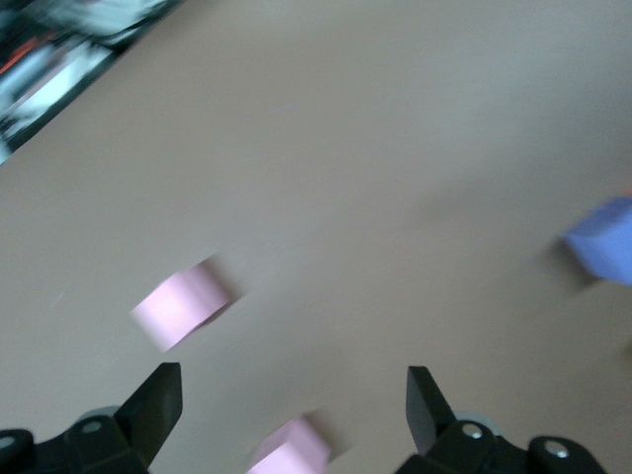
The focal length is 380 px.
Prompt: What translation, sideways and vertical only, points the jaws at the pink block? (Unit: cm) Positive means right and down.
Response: -2.1, +19.9

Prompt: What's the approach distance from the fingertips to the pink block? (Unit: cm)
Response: 25.4

